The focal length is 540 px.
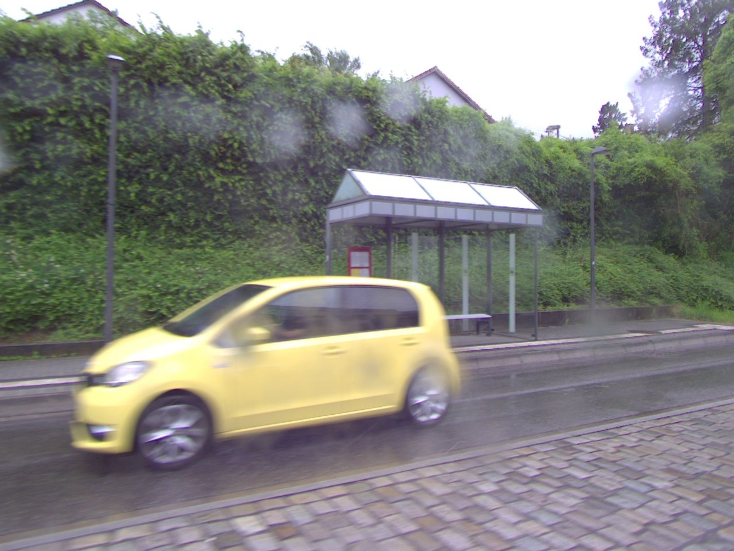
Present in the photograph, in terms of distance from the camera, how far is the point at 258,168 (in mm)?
11886

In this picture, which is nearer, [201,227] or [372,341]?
[372,341]

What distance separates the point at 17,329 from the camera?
866 centimetres

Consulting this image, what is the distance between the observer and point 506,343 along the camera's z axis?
32.9ft

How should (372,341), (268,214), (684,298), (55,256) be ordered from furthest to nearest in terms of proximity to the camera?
(684,298) → (268,214) → (55,256) → (372,341)

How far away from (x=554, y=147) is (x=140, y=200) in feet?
40.8

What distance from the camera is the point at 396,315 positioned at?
16.9ft

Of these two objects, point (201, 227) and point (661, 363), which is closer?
point (661, 363)

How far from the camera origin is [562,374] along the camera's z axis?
14.7 m

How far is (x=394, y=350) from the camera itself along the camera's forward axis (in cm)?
507

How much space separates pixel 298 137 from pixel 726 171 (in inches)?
692

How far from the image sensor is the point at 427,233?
14213mm

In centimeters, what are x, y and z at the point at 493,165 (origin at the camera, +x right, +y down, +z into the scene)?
(367, -306, 1565)

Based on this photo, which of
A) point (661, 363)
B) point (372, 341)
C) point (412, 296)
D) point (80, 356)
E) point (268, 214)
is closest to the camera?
point (372, 341)

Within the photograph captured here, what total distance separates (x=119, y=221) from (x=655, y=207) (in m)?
17.7

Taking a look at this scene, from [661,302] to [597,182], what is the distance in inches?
163

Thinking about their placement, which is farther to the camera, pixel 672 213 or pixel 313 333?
pixel 672 213

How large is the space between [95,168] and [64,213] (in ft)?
3.37

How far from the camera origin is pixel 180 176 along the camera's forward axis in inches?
441

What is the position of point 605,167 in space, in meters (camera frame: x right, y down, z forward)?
(8.13, -3.55, 18.42)

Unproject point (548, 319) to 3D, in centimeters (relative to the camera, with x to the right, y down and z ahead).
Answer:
(464, 110, 1395)

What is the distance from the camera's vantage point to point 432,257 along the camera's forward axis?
13.5m

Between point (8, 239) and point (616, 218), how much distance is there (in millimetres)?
17319
